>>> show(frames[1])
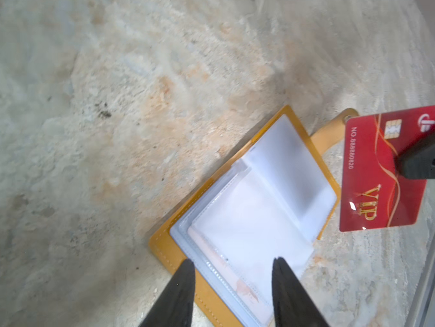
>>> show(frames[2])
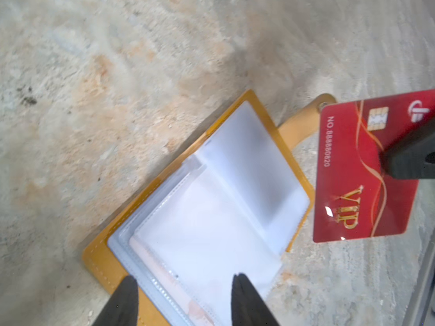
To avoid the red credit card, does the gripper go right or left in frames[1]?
left
